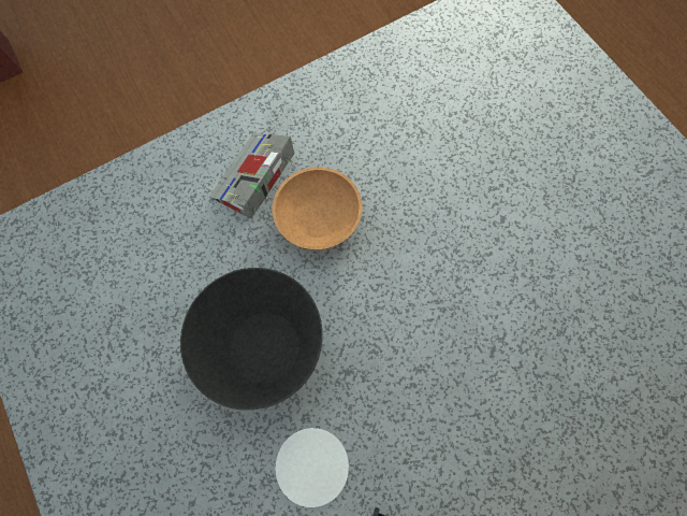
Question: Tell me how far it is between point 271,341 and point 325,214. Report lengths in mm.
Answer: 196

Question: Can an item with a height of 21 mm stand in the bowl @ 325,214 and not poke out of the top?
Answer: yep

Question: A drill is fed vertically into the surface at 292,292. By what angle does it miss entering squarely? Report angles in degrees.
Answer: 71

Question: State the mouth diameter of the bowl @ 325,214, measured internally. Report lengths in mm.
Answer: 116

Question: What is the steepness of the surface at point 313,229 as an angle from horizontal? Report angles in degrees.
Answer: 0

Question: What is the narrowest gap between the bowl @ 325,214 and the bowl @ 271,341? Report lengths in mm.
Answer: 61

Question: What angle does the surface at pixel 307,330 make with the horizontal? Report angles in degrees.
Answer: 59

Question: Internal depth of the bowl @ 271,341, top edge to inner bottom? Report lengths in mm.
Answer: 87

